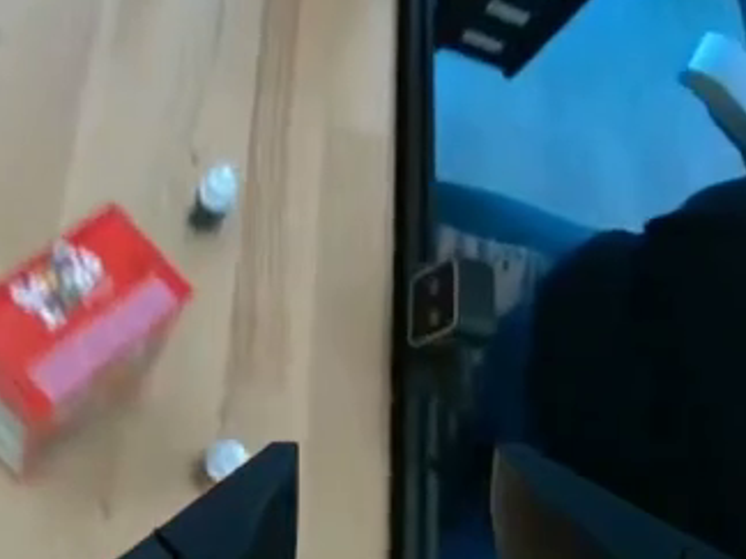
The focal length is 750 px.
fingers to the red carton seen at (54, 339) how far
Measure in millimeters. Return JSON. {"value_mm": 158}
